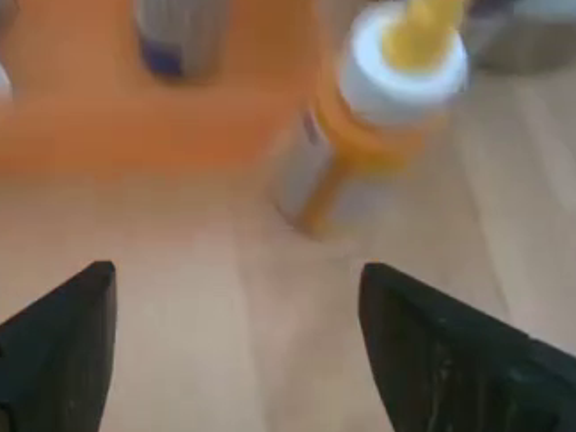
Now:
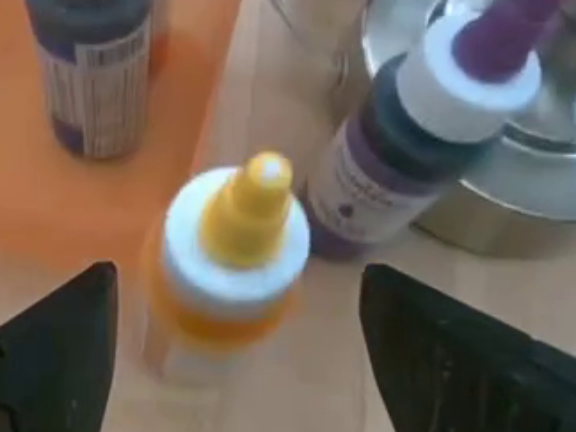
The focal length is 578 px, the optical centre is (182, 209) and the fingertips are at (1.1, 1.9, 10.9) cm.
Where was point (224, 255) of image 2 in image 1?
[408, 64]
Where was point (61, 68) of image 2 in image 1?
out of view
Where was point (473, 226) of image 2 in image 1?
[521, 48]
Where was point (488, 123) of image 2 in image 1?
out of view
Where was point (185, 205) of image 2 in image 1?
[369, 31]
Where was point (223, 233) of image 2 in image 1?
[409, 45]
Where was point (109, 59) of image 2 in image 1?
out of view
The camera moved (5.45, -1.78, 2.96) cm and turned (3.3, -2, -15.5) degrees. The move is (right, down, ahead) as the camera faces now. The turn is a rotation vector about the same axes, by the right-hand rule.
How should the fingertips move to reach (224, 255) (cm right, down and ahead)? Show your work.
Match in image 1: (408, 64)
Lens distortion: small
Corrected for the turn = (408, 64) rotated by (-3.3, 2, 15.5) degrees = (456, 165)
Disparity in x = 456 - 224 = 232 px
Pixels from centre = 456 - 182 = 274 px
Depth = (focal length * move right - pixels from centre * move ahead) / disparity = (578 * 5.45 - 274 * 2.96) / 232 = (3150.1 - 811.04) / 232 = 2339.06 / 232 = 10.1 cm
Right of the camera = (x - centre x) * depth / focal length = (224 - 182) * 10.1 / 578 = 0.7 cm
Down from the camera = (y - centre y) * depth / focal length = (255 - 209) * 10.1 / 578 = 0.8 cm
Offset = (right, down, depth) - fingertips = (0.7, 0.8, 10.1) - (1.1, 1.9, 10.9) = (-0.4, -1.1, -0.8) cm
If I closed now, would that point be between the fingertips? maybe
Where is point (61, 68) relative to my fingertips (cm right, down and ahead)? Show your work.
Match in image 1: out of view, so can't triangulate
Estimated depth ≈ 16.3 cm
Right of the camera = (x - centre x) * depth / focal length = (61 - 182) * 16.3 / 578 = -3.4 cm
Down from the camera = (y - centre y) * depth / focal length = (68 - 209) * 16.3 / 578 = -4.0 cm
Offset = (right, down, depth) - fingertips = (-3.4, -4.0, 16.3) - (1.1, 1.9, 10.9) = (-4.5, -5.9, 5.4) cm
If I closed now, would that point be between the fingertips? no
